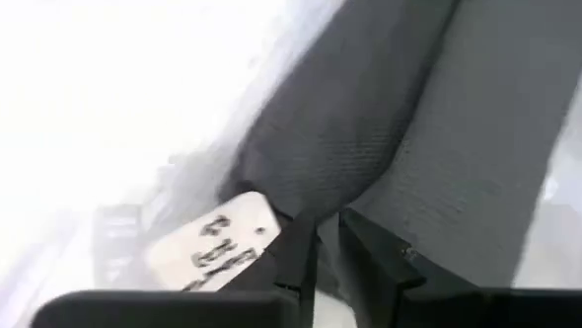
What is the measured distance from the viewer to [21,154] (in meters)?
0.129

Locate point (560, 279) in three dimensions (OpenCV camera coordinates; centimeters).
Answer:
(19.3, 8.2, 22.1)

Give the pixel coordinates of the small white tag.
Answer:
[215, 241]

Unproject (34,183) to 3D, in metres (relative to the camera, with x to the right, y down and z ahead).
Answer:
(-0.105, 0.008, 0.131)

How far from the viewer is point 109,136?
139 mm

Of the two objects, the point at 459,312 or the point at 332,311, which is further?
the point at 332,311

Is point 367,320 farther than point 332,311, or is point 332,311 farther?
point 332,311

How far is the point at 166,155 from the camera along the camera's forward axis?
145mm

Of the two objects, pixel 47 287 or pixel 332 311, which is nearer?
pixel 47 287

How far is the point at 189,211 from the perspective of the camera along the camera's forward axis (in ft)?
0.485

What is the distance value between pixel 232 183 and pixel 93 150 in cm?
6.1

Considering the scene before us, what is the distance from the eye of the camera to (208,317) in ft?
0.114

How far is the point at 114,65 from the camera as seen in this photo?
141 millimetres

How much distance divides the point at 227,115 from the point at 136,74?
0.141 feet

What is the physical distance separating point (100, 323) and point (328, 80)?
0.438 ft

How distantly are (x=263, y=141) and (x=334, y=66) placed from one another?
49 millimetres

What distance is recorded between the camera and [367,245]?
7.5cm

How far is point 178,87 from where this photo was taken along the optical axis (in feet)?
0.486
